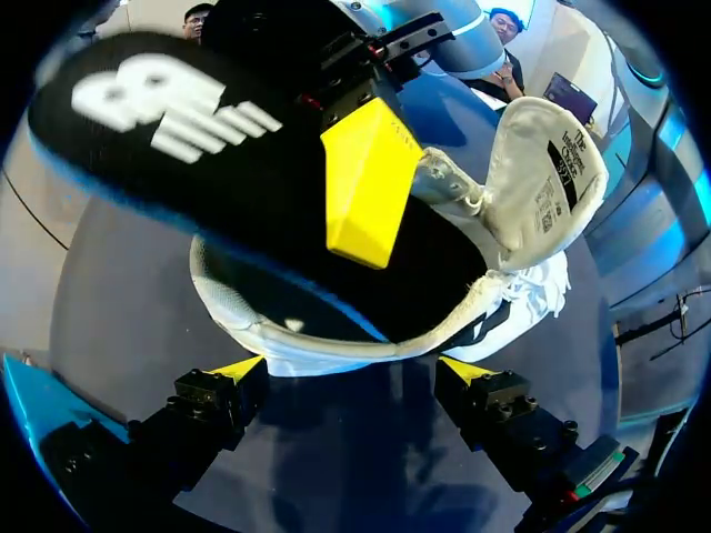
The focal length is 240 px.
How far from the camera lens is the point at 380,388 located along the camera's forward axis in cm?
16.0

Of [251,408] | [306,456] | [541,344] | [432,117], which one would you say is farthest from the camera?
[432,117]

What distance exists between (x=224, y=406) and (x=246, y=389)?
0.76 inches

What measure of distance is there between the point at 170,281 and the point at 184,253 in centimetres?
3.3

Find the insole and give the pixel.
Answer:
(211, 143)

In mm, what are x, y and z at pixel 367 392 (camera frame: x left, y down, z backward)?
(-10, 90, -159)

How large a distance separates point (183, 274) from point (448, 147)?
1.242ft

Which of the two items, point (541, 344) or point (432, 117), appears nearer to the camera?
point (541, 344)

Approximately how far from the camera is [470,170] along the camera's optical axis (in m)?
0.28

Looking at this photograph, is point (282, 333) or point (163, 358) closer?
point (282, 333)

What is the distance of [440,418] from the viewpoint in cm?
15.0

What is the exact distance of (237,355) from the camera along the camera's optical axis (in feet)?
0.54

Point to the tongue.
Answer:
(550,167)

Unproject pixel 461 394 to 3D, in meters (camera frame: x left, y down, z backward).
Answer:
(-0.044, 0.050, -0.079)

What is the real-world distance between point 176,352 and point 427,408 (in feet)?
0.72

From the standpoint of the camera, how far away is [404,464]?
0.435 ft

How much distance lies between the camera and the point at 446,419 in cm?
14.9

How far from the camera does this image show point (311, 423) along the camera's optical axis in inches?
5.74

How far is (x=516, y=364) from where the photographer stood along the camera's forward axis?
6.60 inches
